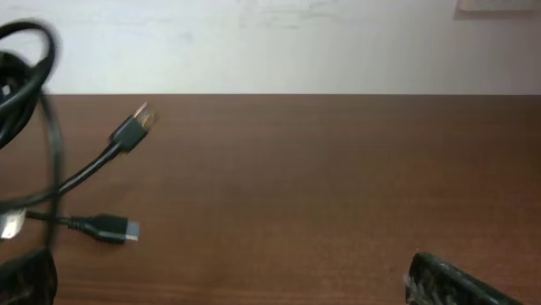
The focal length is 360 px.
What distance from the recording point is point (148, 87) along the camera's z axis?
602 mm

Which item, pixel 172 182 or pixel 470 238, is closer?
pixel 470 238

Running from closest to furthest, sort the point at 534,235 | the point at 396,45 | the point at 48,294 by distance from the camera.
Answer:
the point at 48,294, the point at 534,235, the point at 396,45

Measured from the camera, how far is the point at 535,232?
367 millimetres

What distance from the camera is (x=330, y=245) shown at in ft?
1.105

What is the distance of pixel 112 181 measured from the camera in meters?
0.399

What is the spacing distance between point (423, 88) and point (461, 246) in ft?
1.191

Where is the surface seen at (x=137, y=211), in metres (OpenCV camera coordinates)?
(-0.135, 0.060, 0.358)

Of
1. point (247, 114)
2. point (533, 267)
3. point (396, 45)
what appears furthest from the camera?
point (396, 45)

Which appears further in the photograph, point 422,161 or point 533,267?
point 422,161

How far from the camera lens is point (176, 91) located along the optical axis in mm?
610

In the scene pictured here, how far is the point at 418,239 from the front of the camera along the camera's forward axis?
1.147 feet

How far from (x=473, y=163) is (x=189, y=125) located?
0.373m

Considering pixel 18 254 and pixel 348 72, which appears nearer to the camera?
pixel 18 254

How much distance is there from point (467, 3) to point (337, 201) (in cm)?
39.3

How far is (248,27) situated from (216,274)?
1.303 feet

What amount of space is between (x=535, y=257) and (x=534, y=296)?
1.88 inches

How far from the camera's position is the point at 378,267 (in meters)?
0.319

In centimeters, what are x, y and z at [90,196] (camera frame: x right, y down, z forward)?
(-19.4, 4.7, 37.5)

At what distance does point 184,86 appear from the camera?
0.606 metres

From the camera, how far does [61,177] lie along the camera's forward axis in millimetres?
373

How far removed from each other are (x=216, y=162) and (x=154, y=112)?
0.563ft

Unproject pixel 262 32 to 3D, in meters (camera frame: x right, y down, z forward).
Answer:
(-0.013, -0.189, 0.570)
